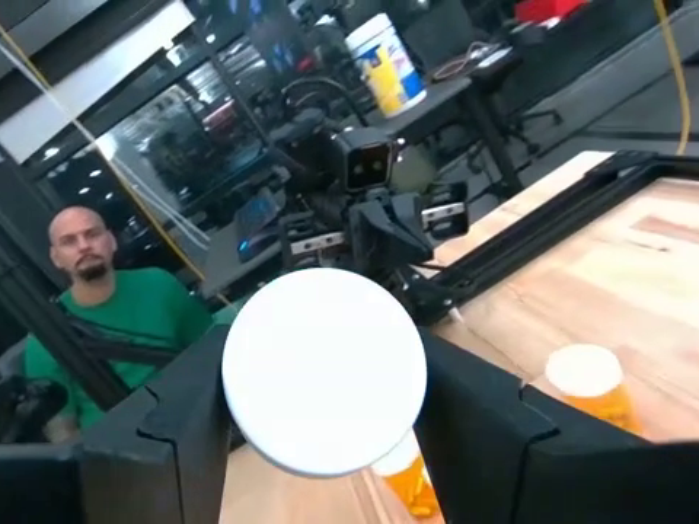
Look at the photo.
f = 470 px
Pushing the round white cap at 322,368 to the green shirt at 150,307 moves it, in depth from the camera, farther
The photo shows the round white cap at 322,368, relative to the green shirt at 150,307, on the right.
